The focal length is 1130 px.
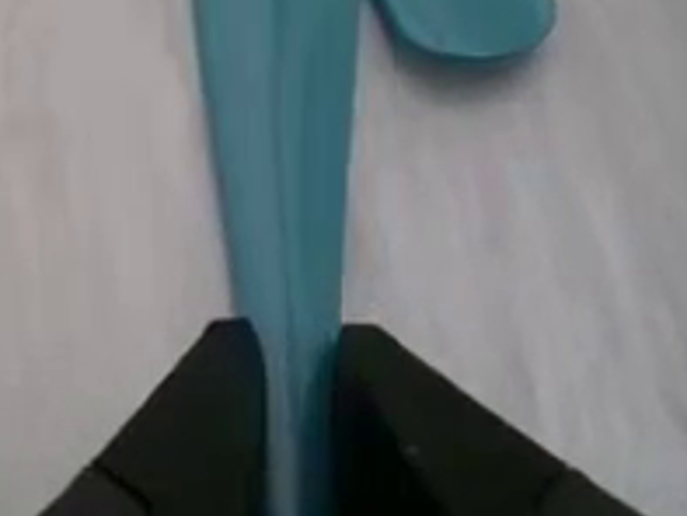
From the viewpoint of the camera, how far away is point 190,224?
0.108 metres

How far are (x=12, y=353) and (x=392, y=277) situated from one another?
37mm

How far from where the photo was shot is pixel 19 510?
9.4 centimetres

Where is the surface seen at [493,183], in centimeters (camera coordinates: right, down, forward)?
(1.5, -0.8, 11.9)

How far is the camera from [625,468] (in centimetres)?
10.9

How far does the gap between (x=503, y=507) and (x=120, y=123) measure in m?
0.057

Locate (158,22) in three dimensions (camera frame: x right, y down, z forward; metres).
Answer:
(-0.020, -0.025, 0.116)

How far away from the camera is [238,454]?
0.257 feet

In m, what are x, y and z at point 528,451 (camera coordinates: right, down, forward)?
(0.012, 0.013, 0.081)

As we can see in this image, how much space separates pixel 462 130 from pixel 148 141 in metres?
0.033

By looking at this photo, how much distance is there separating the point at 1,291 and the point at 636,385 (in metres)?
0.061

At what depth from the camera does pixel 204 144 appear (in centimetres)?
11.2

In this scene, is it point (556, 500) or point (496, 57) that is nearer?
point (556, 500)

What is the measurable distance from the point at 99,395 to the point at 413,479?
3.3 centimetres

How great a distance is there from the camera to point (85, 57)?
11.2 centimetres

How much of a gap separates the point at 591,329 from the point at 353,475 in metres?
0.032

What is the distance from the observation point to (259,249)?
109mm

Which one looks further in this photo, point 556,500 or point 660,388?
point 660,388

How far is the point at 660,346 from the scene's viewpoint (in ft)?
0.379

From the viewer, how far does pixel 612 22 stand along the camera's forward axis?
13.0 cm
